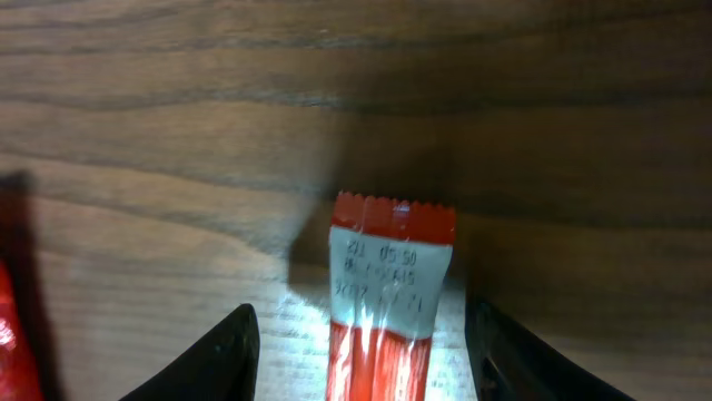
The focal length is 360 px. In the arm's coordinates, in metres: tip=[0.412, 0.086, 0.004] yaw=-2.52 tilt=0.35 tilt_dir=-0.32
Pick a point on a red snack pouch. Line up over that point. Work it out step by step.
Red snack pouch: at (392, 238)
Going straight down, the gripper lands at: (352, 331)
Gap right in the picture ≈ 0.011 m
Gap up in the picture ≈ 0.027 m
Picture right, in the arm's axes = (cos(yaw), sin(yaw)) = (cos(-2.52), sin(-2.52)) = (-0.813, -0.582)
Picture up, in the arm's axes = (-sin(yaw), cos(yaw)) = (0.582, -0.813)
Move = gap right * picture right + gap up * picture up = 0.011 * (-0.813, -0.582) + 0.027 * (0.582, -0.813) = (0.007, -0.028) m
Goal = tip + move = (0.412, 0.086) + (0.007, -0.028) = (0.419, 0.058) m
Distance to move = sqrt(0.007^2 + (-0.028)^2) = 0.029 m
Lined up before moving (within 0.02 m)? 0.029 >= 0.02, so no
